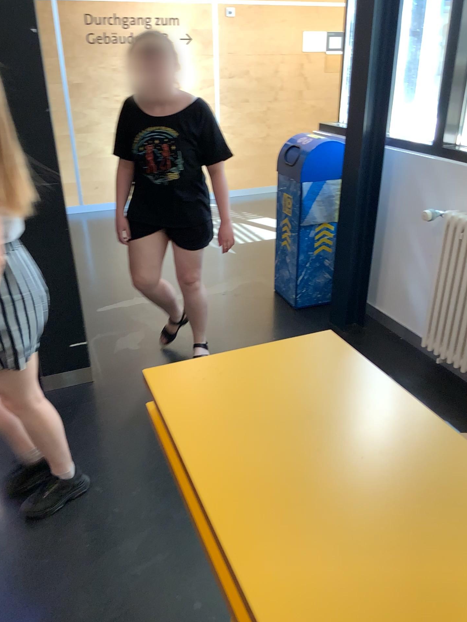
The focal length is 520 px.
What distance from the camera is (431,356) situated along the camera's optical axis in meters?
2.83

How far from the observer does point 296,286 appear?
3.49 meters

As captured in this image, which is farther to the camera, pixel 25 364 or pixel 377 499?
pixel 25 364

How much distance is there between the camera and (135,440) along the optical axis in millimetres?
2316

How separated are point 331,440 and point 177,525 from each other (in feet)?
3.75

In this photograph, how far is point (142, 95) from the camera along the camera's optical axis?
92.7 inches

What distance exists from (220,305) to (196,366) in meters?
2.37

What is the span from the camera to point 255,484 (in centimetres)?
87

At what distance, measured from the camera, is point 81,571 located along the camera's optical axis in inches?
68.3

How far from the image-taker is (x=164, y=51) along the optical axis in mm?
2232

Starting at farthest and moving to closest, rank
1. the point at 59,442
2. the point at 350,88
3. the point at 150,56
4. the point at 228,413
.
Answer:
the point at 350,88 → the point at 150,56 → the point at 59,442 → the point at 228,413

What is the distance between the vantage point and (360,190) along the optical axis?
2.88m

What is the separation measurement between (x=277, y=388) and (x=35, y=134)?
4.90ft

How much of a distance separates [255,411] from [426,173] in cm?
212

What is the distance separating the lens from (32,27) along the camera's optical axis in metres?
2.06

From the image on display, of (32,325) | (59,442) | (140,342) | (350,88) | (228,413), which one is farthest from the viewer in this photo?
(140,342)

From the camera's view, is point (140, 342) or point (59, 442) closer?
point (59, 442)

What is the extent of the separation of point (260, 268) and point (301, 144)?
123 cm

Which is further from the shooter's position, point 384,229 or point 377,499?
point 384,229

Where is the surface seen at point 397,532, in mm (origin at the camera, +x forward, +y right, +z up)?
(777, 243, -329)

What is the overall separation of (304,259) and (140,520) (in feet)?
6.58

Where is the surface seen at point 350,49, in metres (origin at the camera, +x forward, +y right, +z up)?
(2.60, 0.59, 1.32)

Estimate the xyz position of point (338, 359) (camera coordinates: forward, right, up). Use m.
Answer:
(1.22, 0.24, -0.11)
